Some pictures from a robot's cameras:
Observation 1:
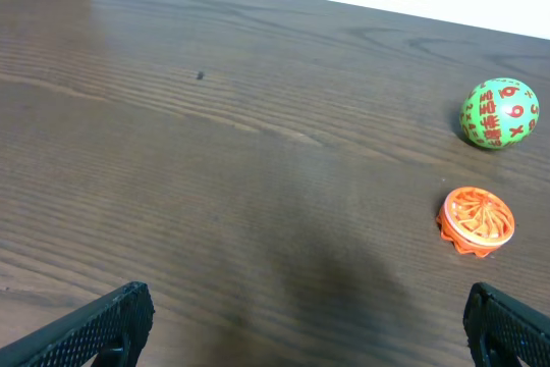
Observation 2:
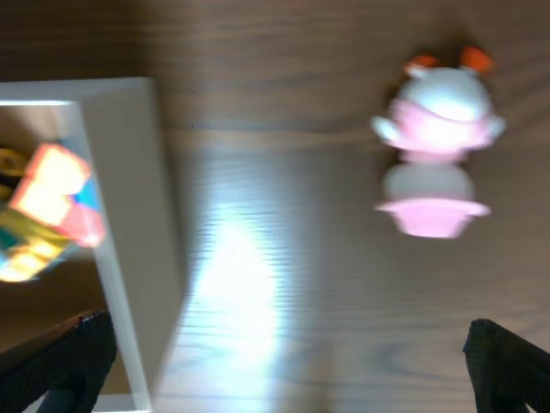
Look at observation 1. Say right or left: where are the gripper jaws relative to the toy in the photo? left
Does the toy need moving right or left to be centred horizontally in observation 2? left
